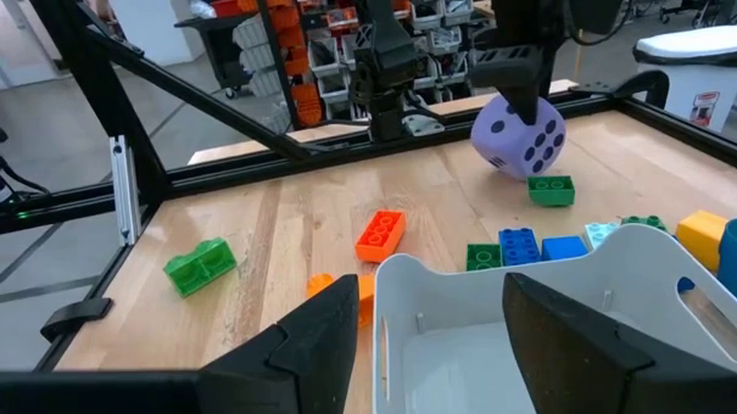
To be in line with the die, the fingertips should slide 4.9 in right.
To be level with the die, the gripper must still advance 13.1 in.
